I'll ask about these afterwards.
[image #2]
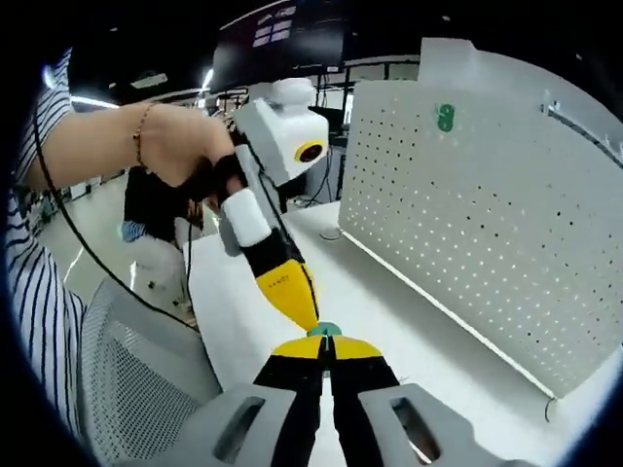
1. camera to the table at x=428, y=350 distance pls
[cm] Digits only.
25.8
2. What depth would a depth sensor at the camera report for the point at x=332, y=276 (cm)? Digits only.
39.5
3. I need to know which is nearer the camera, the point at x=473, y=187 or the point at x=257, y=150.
point at x=257, y=150
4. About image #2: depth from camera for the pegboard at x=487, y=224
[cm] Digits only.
22.7
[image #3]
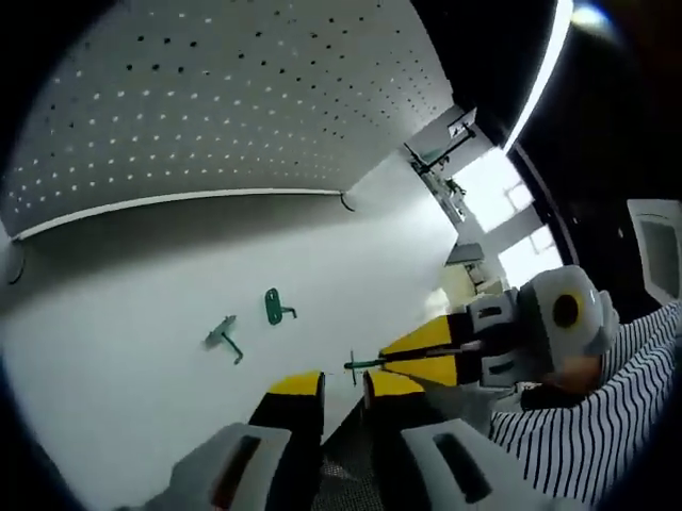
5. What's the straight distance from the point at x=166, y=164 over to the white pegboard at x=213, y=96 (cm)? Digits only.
9.6
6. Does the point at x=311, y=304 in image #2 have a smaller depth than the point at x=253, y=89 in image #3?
yes
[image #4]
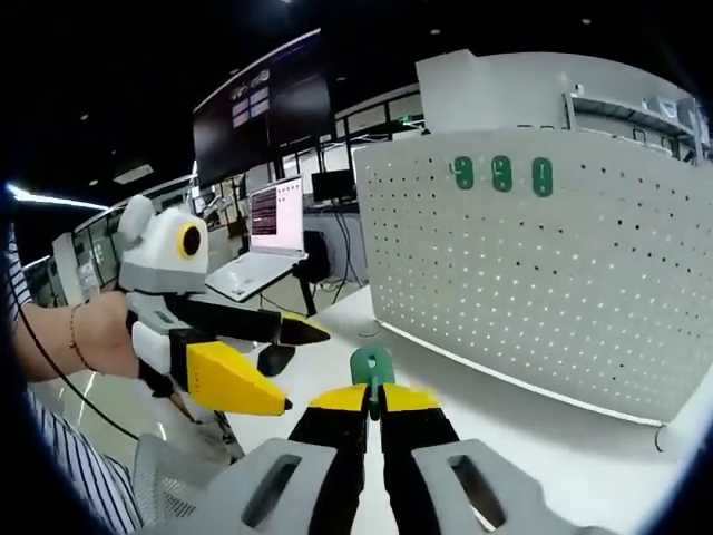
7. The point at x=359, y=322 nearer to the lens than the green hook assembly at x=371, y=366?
no
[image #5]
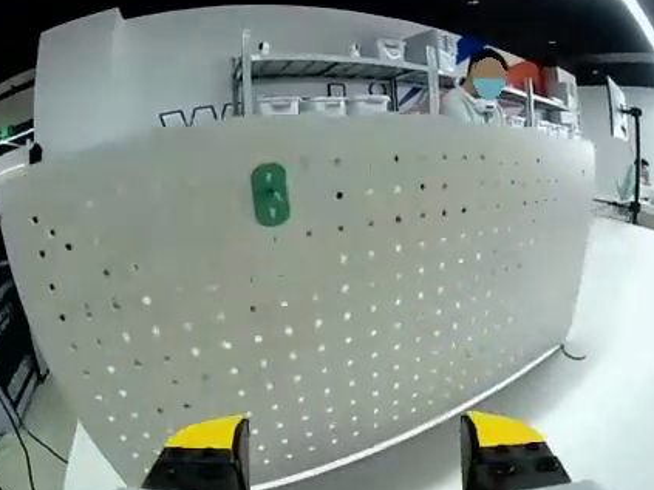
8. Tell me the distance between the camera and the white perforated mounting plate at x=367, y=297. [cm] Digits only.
27.6
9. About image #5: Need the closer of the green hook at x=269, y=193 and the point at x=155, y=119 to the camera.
green hook at x=269, y=193
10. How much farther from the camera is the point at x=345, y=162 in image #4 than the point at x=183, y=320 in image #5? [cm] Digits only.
419.0
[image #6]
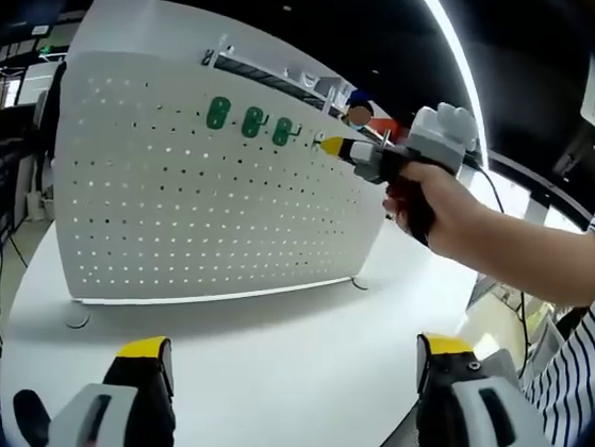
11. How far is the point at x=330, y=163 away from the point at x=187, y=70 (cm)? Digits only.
28.7
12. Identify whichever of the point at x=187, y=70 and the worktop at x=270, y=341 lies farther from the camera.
worktop at x=270, y=341
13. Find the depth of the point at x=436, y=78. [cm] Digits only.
224.5
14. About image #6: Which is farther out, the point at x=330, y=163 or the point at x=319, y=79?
point at x=319, y=79
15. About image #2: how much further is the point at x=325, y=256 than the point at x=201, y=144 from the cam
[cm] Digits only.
31.8
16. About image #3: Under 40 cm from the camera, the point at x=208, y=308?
yes
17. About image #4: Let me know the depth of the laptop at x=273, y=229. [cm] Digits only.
73.6
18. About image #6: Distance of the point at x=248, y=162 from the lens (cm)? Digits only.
31.3
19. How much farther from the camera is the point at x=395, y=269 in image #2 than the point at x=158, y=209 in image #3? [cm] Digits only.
20.0
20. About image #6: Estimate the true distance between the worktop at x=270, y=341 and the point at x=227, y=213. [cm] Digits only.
22.3
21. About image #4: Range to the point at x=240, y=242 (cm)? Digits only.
396.8
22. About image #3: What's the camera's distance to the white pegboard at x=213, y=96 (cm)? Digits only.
14.4
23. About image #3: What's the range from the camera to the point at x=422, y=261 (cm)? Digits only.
73.6
